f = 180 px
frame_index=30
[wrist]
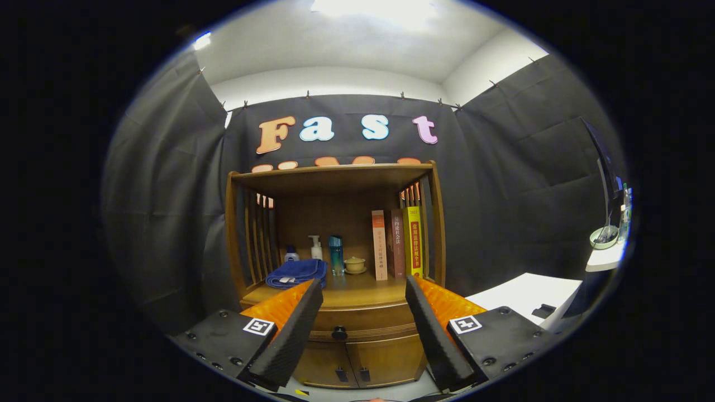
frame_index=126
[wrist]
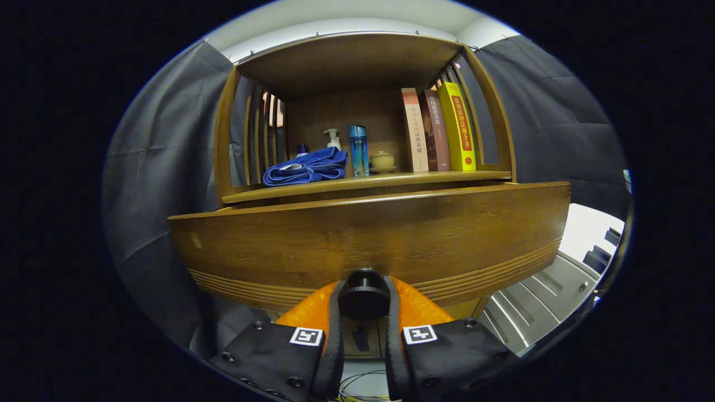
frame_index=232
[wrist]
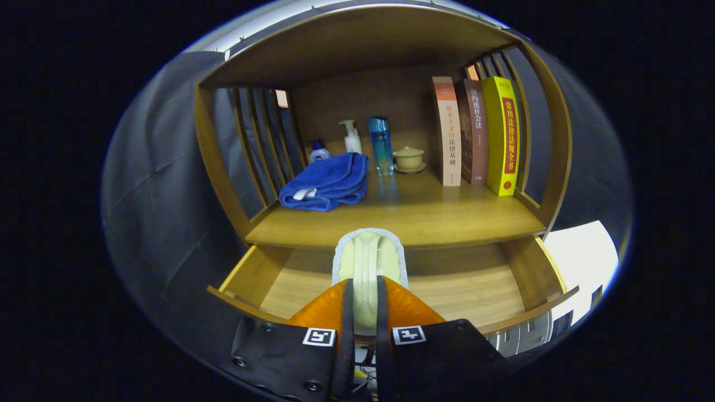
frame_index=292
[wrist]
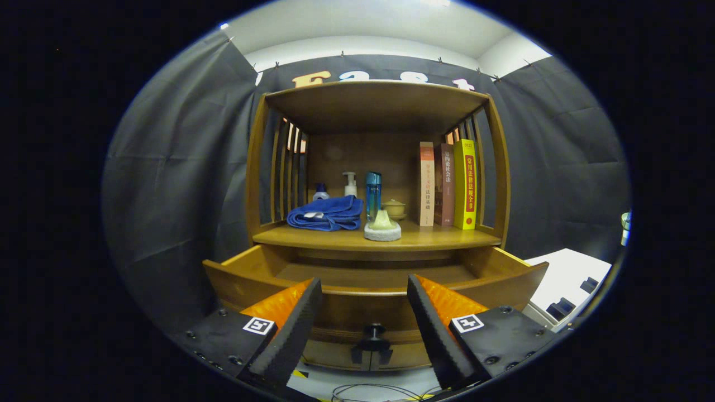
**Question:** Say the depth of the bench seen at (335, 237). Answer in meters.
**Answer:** 0.391

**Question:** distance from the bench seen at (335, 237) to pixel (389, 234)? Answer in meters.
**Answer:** 0.117

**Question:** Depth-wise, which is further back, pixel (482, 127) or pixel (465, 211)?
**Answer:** pixel (482, 127)

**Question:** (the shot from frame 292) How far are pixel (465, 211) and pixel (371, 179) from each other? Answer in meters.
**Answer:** 0.334

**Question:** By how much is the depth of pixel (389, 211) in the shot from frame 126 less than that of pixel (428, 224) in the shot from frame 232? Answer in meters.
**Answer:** 0.123

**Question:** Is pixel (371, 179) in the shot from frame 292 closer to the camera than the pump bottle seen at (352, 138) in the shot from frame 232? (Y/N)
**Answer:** N

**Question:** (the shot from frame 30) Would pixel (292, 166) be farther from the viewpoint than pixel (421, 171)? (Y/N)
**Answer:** Y

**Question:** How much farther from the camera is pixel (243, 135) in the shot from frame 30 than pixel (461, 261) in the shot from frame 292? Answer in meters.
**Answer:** 0.689

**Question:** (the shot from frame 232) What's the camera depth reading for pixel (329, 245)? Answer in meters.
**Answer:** 0.264

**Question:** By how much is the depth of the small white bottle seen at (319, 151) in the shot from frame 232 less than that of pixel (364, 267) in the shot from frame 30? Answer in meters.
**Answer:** 0.255

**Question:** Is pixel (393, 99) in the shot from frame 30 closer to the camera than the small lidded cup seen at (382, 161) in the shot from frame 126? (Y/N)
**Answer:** N

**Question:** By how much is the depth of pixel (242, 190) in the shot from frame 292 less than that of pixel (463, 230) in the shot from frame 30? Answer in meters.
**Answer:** 0.184

